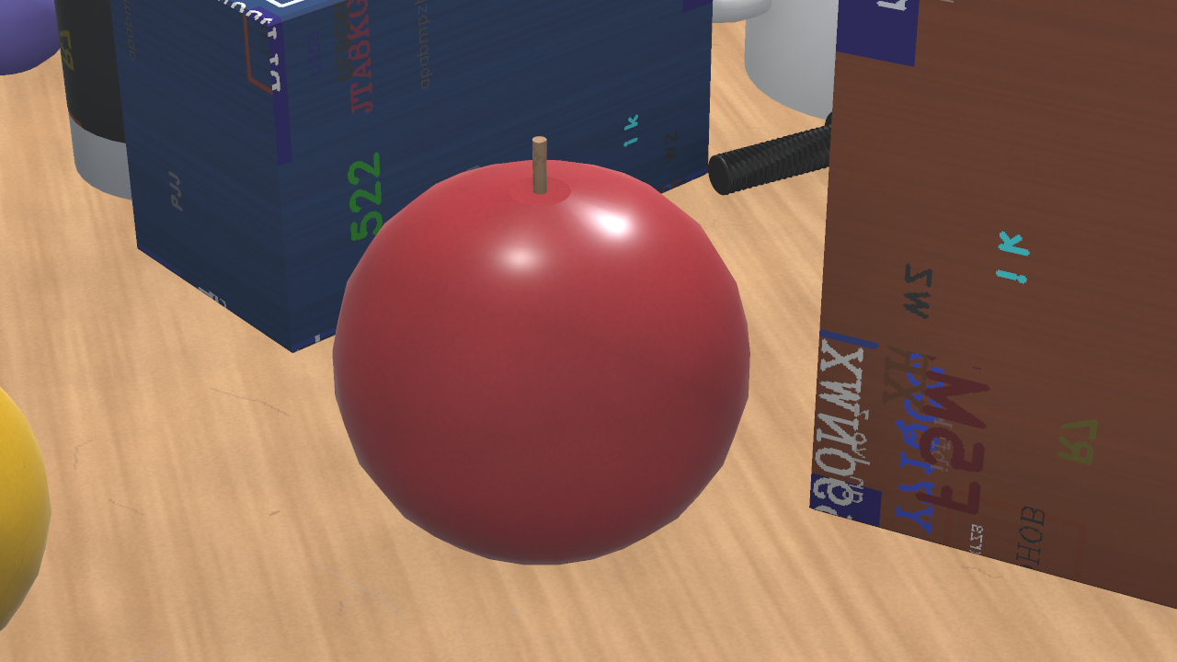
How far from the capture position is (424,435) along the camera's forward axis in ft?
1.38

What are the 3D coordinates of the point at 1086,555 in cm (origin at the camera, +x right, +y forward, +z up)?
(9.1, 44.7, -4.1)

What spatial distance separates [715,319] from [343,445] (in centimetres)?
9.6

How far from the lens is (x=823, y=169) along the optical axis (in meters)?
0.59

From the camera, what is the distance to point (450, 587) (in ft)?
1.48

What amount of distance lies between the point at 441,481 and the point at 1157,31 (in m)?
0.14

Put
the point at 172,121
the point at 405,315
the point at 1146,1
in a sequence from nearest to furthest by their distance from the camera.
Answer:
the point at 1146,1
the point at 405,315
the point at 172,121

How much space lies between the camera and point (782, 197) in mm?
578

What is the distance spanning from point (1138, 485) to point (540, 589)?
0.11m

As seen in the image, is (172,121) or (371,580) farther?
(172,121)

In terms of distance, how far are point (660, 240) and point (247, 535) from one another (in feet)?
0.33

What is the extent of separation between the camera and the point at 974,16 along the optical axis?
0.41 m

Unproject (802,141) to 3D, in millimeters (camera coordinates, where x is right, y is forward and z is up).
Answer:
(50, 577, 45)

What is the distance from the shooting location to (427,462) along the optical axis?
424 millimetres

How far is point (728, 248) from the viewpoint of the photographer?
558 mm

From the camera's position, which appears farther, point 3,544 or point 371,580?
point 371,580

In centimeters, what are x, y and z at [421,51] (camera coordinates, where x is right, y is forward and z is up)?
(-3.5, 50.9, 5.8)

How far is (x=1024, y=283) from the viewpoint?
0.43 metres

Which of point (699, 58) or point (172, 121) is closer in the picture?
point (172, 121)

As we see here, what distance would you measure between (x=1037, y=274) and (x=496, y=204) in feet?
0.31

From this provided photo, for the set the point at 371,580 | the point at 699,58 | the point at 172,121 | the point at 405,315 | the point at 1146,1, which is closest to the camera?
the point at 1146,1

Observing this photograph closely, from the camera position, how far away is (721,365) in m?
0.43

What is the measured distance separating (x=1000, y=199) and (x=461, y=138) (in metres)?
0.15
